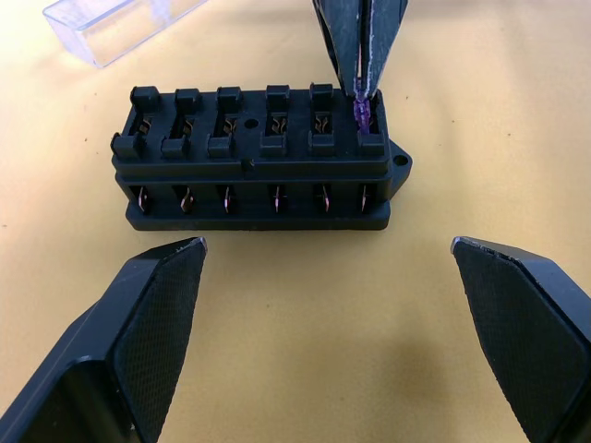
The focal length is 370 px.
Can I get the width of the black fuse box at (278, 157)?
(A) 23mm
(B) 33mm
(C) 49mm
C
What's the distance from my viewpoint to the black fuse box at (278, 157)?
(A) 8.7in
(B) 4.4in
B
